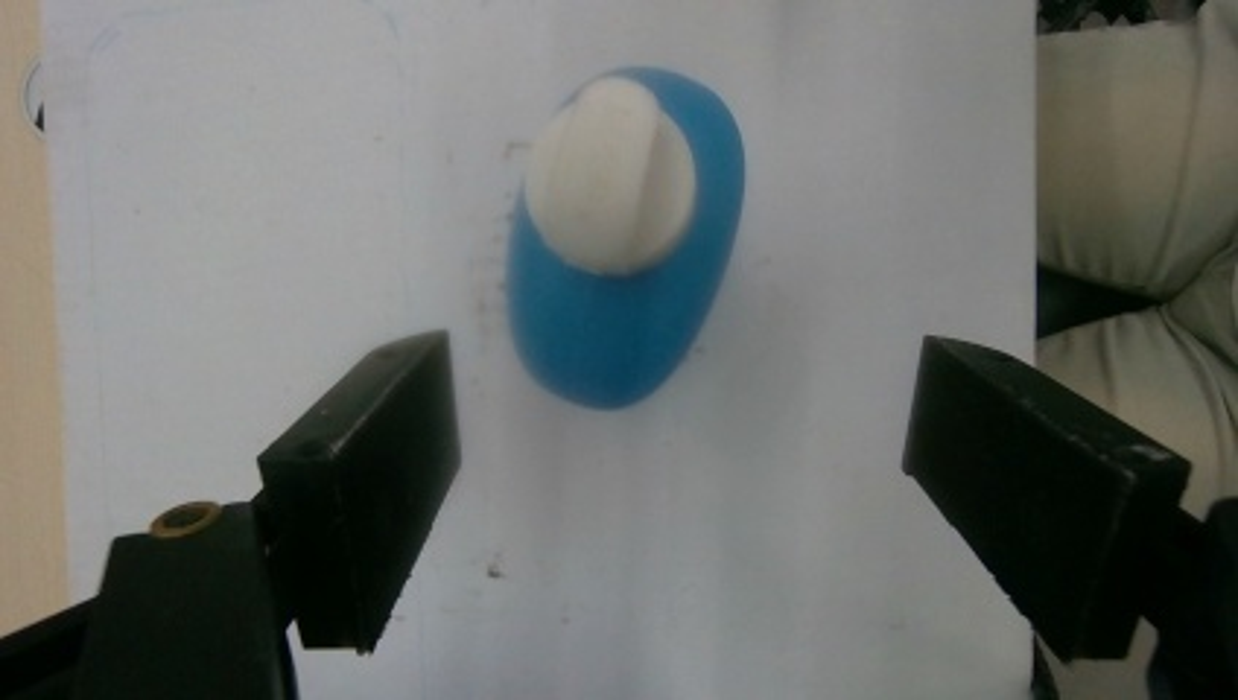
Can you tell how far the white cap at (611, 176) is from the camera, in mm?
Roughly 110 mm

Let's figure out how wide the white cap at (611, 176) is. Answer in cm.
Roughly 3.1 cm

